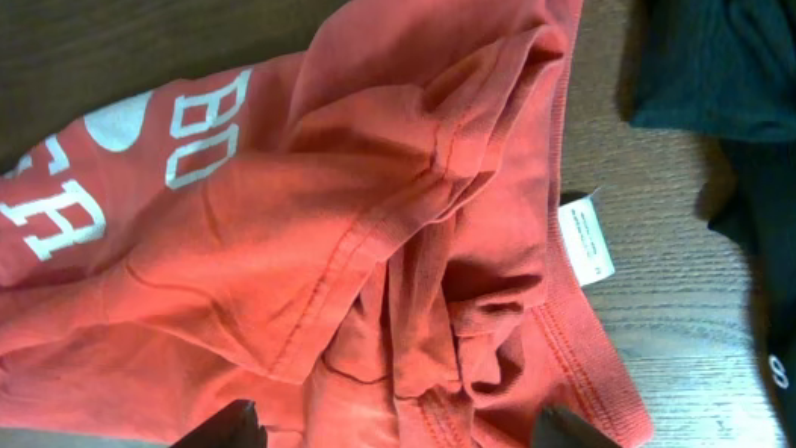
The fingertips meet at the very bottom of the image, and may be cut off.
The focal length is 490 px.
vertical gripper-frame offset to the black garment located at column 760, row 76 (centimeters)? up by 5.7 centimeters
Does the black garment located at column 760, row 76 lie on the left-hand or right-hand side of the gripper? right
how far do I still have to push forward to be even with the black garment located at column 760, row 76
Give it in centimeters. 8.8 centimeters
